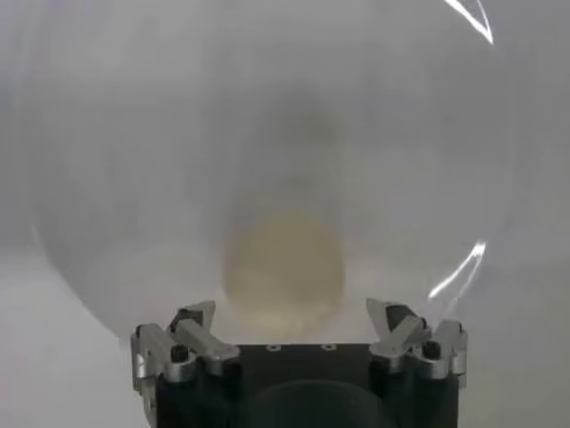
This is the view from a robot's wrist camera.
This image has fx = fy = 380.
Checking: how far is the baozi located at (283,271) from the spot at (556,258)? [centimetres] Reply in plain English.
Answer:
Somewhere around 22.6 centimeters.
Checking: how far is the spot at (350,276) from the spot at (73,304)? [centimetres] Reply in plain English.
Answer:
Somewhere around 18.0 centimeters.
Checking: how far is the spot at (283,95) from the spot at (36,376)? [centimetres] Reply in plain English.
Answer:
Somewhere around 23.5 centimeters.
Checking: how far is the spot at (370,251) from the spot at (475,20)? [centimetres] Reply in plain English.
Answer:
Somewhere around 17.8 centimeters.
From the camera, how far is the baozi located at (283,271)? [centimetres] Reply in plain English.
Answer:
It's roughly 25.6 centimeters from the lens.
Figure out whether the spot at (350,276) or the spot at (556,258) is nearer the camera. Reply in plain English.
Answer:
That would be the spot at (350,276).
